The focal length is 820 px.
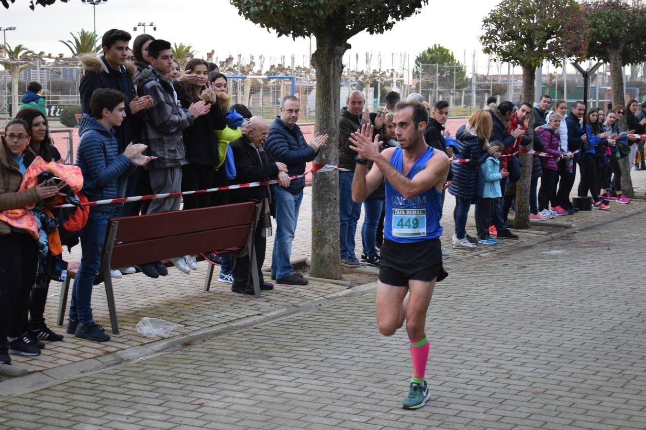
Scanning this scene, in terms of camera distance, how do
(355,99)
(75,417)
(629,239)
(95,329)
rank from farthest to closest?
(629,239) → (355,99) → (95,329) → (75,417)

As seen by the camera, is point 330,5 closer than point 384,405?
No

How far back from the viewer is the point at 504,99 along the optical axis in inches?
1761

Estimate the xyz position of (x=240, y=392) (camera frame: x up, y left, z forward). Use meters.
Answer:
(-1.22, 0.56, 5.62)

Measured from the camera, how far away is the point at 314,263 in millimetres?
9414

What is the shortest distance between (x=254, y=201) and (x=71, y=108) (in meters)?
29.4

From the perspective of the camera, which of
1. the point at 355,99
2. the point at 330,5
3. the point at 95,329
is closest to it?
the point at 95,329

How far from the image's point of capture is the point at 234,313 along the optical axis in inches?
309

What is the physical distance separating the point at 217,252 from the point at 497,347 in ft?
9.92

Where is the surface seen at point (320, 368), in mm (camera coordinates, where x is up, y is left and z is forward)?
(-1150, 20, 6172)

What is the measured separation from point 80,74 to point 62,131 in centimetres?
364

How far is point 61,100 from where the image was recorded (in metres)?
36.5

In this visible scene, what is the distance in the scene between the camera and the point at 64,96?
37031mm

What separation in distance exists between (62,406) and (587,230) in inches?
407

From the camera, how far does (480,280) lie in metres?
9.52

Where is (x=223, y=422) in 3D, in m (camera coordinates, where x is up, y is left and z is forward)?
(-1.27, 0.61, 5.05)

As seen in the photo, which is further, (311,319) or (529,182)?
(529,182)

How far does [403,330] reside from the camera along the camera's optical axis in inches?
285

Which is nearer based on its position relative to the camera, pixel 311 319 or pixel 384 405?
pixel 384 405

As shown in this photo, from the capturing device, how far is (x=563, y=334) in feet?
23.1

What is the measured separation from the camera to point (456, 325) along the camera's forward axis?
24.3 ft

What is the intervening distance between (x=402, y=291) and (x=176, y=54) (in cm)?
6194

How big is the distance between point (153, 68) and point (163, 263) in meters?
1.87
